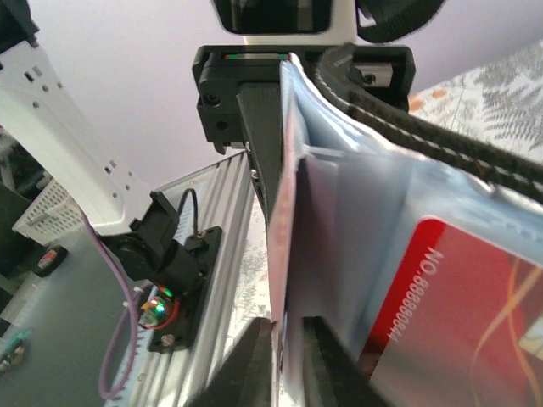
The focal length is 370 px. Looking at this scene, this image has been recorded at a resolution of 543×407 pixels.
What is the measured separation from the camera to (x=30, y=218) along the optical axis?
90.3 centimetres

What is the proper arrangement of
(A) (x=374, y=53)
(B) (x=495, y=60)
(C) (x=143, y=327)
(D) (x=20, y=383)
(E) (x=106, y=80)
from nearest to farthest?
(A) (x=374, y=53) < (C) (x=143, y=327) < (B) (x=495, y=60) < (D) (x=20, y=383) < (E) (x=106, y=80)

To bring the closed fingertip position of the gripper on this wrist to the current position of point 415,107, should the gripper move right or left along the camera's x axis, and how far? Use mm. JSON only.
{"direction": "right", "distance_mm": 214}

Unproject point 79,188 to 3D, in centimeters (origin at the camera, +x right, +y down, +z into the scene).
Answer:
(-19.6, -1.5, 37.8)

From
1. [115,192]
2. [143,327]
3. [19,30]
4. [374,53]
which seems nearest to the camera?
[374,53]

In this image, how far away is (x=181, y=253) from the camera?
1.598 ft

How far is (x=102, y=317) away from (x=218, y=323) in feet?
0.807

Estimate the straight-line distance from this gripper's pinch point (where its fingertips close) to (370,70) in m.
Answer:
0.124

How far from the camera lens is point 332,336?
0.078 metres

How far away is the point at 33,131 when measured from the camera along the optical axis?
334 millimetres

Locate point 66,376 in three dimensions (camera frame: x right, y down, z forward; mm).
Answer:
(-292, 248, 524)

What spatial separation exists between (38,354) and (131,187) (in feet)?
1.303

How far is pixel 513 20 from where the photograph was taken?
52.0cm

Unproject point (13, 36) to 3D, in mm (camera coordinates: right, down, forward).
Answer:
(-217, -141, 314)

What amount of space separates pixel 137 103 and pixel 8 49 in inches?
15.37

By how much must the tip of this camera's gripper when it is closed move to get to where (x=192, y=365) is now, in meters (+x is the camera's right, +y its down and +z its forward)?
(-0.097, 0.152, 0.326)

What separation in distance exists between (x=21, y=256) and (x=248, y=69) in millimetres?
2280

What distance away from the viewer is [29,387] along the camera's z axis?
0.554 meters

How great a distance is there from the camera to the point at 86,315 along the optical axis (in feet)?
2.019

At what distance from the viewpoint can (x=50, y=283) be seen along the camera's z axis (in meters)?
0.770

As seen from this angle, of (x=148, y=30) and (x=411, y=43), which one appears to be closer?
(x=411, y=43)

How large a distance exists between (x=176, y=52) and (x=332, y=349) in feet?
2.090

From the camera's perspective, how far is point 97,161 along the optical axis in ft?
1.233

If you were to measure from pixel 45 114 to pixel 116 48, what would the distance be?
13.76 inches

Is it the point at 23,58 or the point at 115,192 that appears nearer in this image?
the point at 23,58

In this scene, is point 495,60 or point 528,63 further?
point 495,60

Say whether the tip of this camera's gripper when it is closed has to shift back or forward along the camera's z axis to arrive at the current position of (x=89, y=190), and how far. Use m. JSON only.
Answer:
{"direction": "forward", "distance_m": 0.284}
